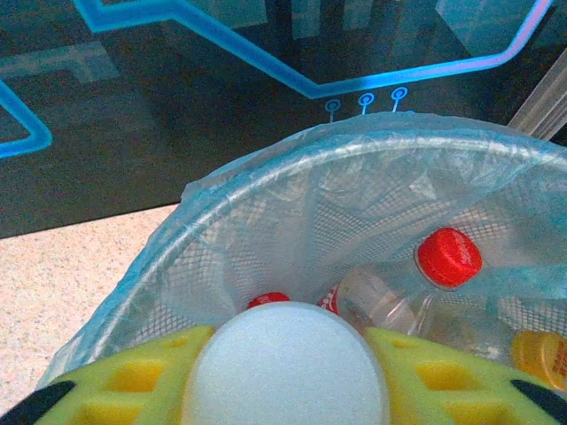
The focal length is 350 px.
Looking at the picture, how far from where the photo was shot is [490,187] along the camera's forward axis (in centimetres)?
14.8

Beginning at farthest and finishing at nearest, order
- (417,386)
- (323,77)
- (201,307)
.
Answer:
1. (323,77)
2. (201,307)
3. (417,386)

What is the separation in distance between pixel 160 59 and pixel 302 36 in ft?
0.39

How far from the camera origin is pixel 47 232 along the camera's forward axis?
1.511ft

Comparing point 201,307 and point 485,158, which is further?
point 201,307

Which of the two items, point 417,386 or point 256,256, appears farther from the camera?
point 256,256

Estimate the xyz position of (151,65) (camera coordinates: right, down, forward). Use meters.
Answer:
(-0.111, -0.126, 0.287)

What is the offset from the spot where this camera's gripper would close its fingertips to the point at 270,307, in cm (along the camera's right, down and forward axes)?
(-0.5, -1.4, -1.5)

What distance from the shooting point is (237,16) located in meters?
0.27

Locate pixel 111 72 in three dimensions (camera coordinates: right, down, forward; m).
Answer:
(-0.144, -0.120, 0.285)

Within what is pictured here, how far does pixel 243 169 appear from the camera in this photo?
147 millimetres

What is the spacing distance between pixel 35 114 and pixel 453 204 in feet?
1.13

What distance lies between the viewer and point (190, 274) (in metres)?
0.14

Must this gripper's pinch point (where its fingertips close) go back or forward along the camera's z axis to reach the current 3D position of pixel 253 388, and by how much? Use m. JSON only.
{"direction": "back", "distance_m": 0.027}

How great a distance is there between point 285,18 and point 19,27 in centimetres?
19.2

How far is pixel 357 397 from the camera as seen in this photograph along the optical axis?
6.5 cm

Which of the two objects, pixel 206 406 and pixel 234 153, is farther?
pixel 234 153

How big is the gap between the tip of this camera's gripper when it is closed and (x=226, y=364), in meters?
0.03

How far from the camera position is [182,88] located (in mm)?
314

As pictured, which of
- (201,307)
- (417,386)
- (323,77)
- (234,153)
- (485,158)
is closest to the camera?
(417,386)

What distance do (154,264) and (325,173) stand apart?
0.08 meters

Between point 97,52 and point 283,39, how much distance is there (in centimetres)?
14.9

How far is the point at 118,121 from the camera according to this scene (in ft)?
1.09

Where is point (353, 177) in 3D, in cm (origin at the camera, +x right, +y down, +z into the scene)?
(3.0, -1.7, 14.9)

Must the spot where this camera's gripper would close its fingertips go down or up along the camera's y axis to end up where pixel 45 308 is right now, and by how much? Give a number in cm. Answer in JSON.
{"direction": "down", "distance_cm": 7.7}

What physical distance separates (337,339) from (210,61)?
28.3 centimetres

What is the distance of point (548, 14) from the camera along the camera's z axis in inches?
12.45
